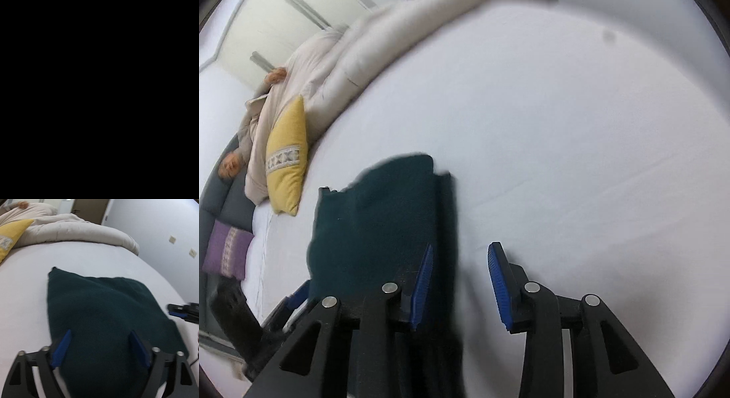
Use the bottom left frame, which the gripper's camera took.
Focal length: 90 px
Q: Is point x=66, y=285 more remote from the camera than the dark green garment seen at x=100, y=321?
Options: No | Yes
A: Yes
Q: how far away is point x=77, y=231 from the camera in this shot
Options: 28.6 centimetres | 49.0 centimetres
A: 49.0 centimetres
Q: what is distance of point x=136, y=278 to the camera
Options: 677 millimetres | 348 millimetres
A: 348 millimetres
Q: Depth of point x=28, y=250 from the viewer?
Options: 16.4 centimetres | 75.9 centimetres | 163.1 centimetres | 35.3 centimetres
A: 35.3 centimetres
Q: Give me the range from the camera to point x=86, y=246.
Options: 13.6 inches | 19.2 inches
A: 19.2 inches
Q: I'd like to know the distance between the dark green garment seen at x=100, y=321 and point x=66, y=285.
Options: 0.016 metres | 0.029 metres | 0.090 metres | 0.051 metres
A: 0.090 metres
